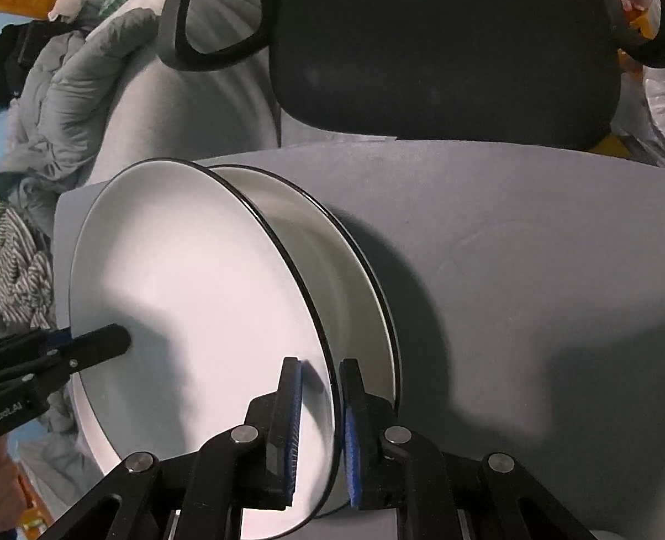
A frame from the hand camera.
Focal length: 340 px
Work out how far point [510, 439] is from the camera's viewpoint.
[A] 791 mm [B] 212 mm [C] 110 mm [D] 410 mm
[C]
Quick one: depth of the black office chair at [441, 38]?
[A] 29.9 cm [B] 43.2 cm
[A]
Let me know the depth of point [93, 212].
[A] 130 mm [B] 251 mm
[A]
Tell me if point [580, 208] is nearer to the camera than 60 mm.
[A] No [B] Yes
[A]
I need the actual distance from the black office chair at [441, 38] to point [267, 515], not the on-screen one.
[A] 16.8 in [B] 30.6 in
[A]
